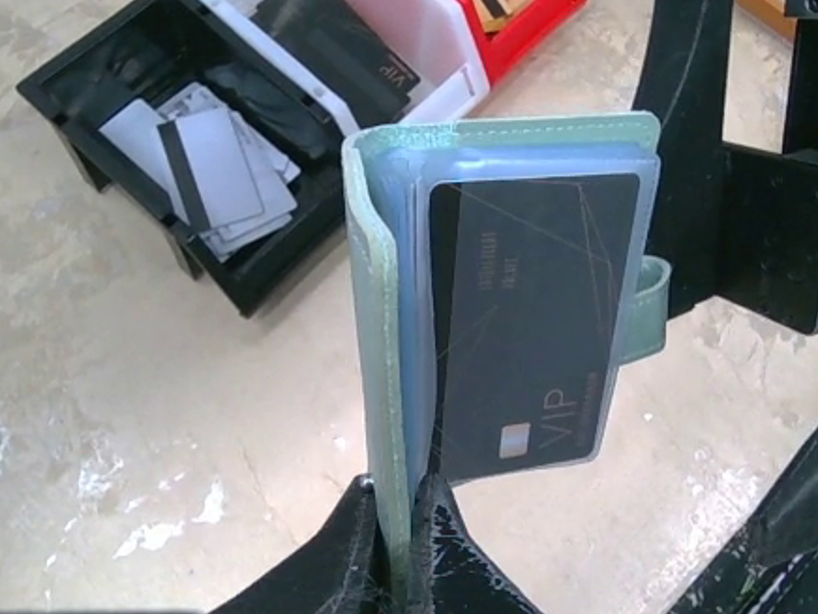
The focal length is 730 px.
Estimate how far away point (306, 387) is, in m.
0.478
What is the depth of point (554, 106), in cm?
56.2
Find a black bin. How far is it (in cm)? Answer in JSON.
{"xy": [164, 44], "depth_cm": 48.6}
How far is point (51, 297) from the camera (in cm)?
46.9
